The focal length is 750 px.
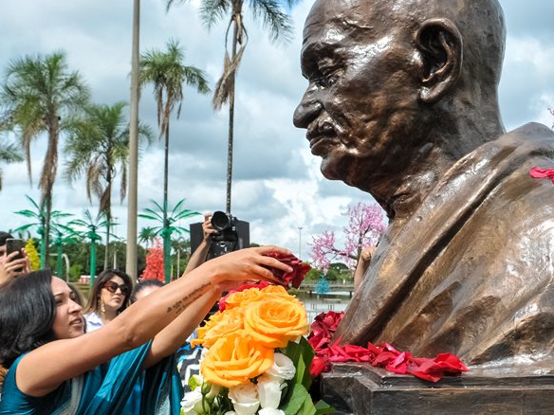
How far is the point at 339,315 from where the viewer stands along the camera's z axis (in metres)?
3.38

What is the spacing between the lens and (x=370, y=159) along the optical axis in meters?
2.94

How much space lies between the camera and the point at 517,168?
2.76m

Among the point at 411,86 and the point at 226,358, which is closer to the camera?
the point at 226,358

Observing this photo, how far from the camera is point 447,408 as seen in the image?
2196 mm

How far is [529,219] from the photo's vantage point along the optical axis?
8.32 feet

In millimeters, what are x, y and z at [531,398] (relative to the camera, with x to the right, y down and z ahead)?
(732, 550, 2176)

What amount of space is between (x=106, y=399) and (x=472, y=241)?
4.69 ft

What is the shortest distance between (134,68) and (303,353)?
12.1 metres

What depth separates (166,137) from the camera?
2442 centimetres

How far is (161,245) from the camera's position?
35.0m

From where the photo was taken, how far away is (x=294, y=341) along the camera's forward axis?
7.07 feet

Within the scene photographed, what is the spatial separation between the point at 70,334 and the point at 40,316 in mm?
188

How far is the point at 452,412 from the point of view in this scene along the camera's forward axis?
219cm

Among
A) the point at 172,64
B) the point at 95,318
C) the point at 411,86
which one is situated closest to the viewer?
the point at 411,86

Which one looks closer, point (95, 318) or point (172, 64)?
point (95, 318)

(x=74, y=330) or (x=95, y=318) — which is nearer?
(x=74, y=330)

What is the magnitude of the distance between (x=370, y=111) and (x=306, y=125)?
0.99ft

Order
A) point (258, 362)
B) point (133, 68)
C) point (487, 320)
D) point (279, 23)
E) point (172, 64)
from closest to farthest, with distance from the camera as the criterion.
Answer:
1. point (258, 362)
2. point (487, 320)
3. point (133, 68)
4. point (279, 23)
5. point (172, 64)

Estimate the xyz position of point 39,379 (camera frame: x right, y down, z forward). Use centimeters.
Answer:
(-83, 60, 259)

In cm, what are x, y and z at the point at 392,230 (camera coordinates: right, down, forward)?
(46, 9, 300)

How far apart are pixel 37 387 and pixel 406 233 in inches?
56.0

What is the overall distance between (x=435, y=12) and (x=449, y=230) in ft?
2.75
